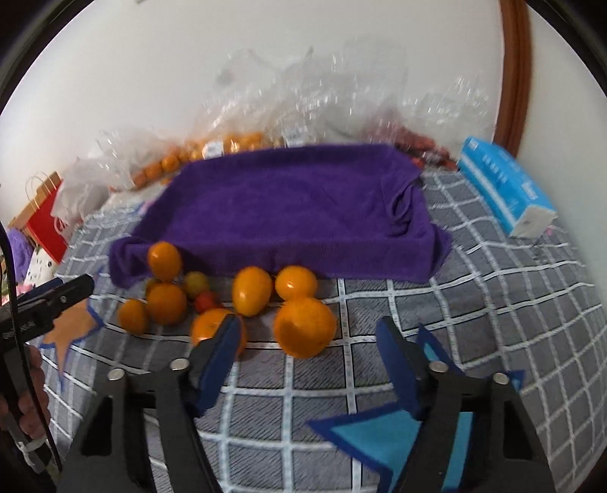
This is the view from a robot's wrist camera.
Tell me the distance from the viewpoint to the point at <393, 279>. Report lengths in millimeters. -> Roughly 189 mm.
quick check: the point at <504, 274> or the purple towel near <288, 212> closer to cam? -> I'd say the point at <504, 274>.
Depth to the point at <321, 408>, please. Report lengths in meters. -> 0.131 m or so.
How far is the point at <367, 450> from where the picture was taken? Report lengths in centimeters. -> Close to 10.6 cm.
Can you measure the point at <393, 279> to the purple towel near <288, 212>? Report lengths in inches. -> Just about 5.5 in.
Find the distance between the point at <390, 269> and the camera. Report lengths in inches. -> Close to 7.3 in.
